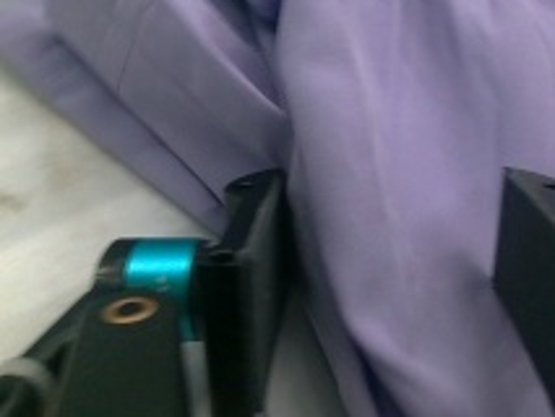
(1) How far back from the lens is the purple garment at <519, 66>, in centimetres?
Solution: Depth: 11.6 centimetres.
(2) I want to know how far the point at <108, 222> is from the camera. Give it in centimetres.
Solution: Depth: 11.1 centimetres.
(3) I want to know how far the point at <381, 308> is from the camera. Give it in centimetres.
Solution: About 8.6 centimetres.
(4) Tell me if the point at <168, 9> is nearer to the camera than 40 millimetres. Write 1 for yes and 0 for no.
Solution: 0
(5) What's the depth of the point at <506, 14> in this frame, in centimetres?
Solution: Roughly 12.4 centimetres.
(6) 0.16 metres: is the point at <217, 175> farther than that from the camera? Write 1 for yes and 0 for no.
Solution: 0
